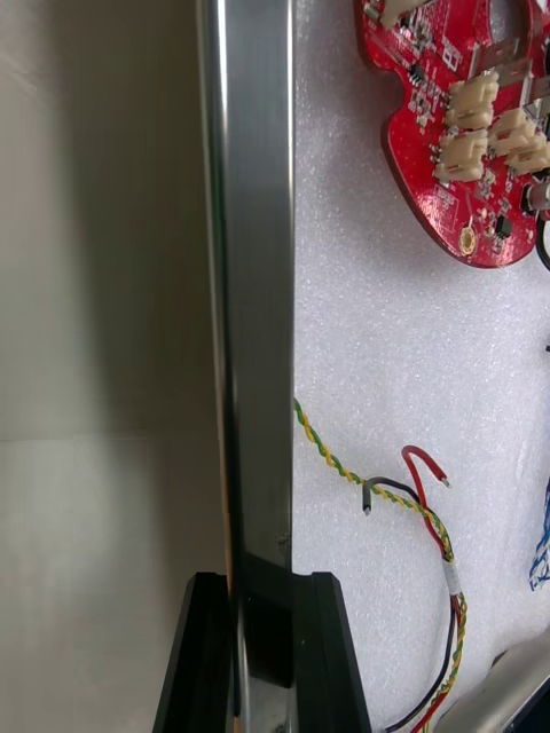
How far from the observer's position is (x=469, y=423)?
0.192m

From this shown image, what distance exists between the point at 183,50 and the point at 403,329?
4.07 inches

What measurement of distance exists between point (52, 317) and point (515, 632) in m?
0.309

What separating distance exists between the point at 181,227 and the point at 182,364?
1.35 inches

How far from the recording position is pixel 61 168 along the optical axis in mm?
91

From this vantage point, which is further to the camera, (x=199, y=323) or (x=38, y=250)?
(x=199, y=323)

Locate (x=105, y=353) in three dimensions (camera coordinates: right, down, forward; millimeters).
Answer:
(-38, -3, 107)

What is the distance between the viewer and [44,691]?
0.130m

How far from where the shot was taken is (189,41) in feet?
0.311

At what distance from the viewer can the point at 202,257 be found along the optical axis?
0.365ft

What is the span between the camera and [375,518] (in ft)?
0.591

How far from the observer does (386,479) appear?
0.576 ft

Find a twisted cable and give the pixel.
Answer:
[384, 490]

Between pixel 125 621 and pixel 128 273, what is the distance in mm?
105

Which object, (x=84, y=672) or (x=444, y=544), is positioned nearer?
(x=84, y=672)

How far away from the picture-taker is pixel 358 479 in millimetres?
167

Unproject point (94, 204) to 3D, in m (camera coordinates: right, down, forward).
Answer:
(-0.036, -0.034, 0.096)

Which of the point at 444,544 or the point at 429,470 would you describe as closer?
the point at 429,470
